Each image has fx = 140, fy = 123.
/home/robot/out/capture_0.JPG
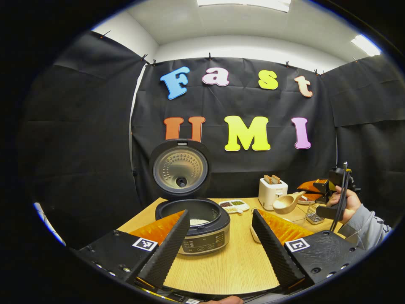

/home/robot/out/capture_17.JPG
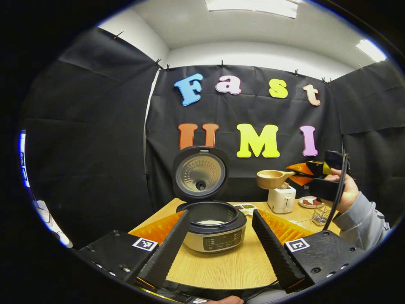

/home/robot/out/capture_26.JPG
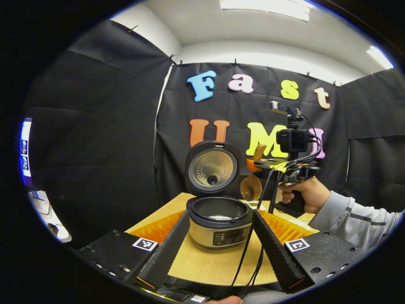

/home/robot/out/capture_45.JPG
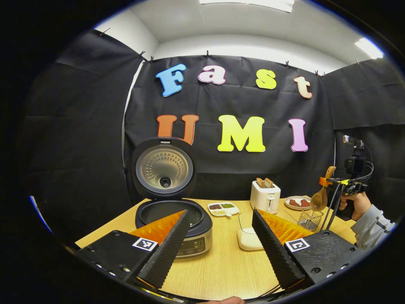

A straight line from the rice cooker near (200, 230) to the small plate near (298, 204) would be 24.1 inches long.
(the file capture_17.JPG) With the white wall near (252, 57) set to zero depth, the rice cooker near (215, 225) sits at -26.7 inches.
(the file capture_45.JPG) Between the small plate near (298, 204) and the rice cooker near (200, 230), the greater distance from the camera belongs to the small plate.
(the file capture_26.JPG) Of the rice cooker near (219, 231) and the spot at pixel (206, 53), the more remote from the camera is the spot at pixel (206, 53).
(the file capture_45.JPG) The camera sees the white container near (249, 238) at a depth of 13.3 inches.
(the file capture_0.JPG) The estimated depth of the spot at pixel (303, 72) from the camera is 33.2 inches.
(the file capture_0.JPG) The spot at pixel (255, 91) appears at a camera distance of 35.6 inches.
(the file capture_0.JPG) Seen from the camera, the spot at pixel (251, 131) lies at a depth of 35.6 inches.
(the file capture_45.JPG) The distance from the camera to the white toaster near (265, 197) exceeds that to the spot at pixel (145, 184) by 3.7 inches.
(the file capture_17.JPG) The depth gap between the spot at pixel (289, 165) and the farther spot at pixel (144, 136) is 6.3 inches.
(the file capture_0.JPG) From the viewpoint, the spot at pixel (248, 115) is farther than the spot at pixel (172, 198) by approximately 17.4 inches.
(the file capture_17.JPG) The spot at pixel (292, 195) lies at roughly 21.3 inches from the camera.
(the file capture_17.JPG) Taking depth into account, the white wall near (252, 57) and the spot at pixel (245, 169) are 51.1 inches apart.
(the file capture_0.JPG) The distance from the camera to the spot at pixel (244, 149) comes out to 35.7 inches.
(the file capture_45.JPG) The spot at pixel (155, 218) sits 15.0 inches from the camera.
